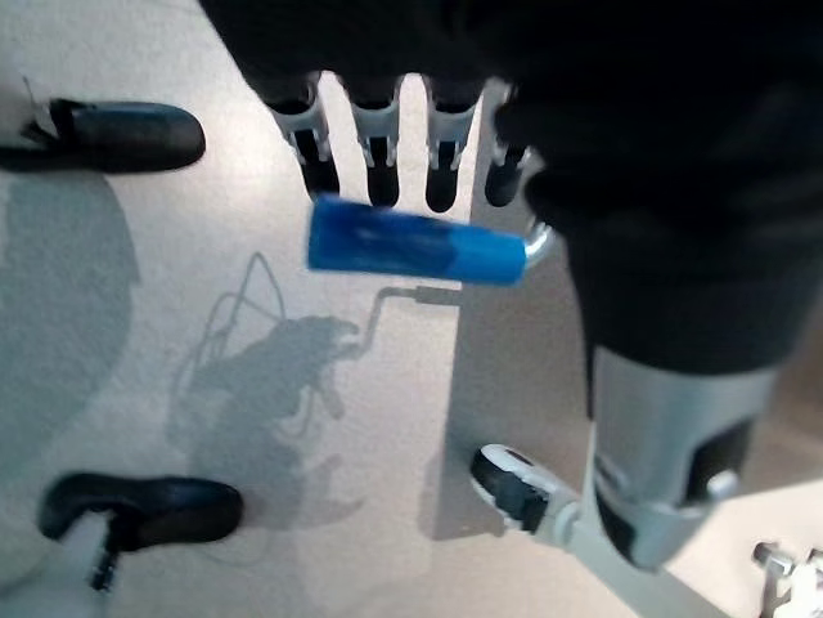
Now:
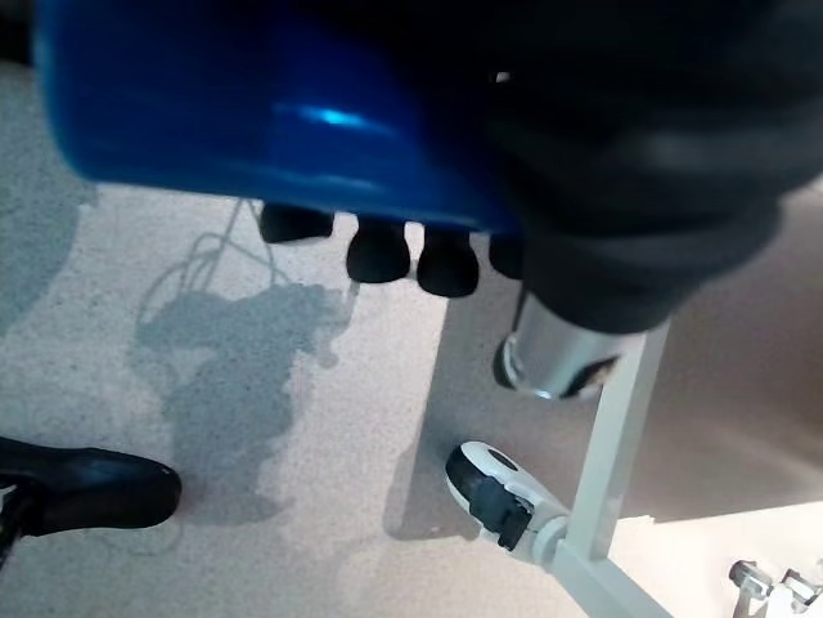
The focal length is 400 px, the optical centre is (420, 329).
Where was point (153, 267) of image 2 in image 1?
[210, 318]
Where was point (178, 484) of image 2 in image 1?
[240, 501]
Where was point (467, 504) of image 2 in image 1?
[492, 498]
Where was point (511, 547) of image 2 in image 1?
[532, 531]
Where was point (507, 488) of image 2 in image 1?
[524, 481]
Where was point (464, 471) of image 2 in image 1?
[487, 471]
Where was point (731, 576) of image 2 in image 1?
[754, 558]
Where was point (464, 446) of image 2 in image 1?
[484, 448]
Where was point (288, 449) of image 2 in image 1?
[330, 464]
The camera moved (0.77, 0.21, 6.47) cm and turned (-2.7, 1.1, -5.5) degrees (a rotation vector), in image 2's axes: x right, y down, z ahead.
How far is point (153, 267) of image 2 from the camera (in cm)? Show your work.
In image 1: (210, 318)
Lens distortion: small
Corrected for the turn = (210, 318) rotated by (2.7, -1.1, 5.5) degrees = (202, 278)
Parallax in x = 202 - 153 = 49 px
Pixels from centre = 202 - 420 = -218 px
Depth = (focal length * move right - pixels from centre * move ahead) / parallax = (400 * 0.77 - (-218) * 6.47) / 49 = (308 - (-1410.46)) / 49 = 1718.46 / 49 = 35.1 cm
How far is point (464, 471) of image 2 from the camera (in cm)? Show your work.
In image 1: (487, 471)
Lens distortion: small
Corrected for the turn = (487, 471) rotated by (2.7, -1.1, 5.5) degrees = (465, 455)
Parallax in y = 455 - 471 = -16 px
Pixels from centre = 455 - 329 = 126 px
Depth = (focal length * move down - pixels from centre * move ahead) / parallax = (400 * 0.21 - 126 * 6.47) / (-16) = (84 - 815.22) / (-16) = -731.22 / (-16) = 45.7 cm
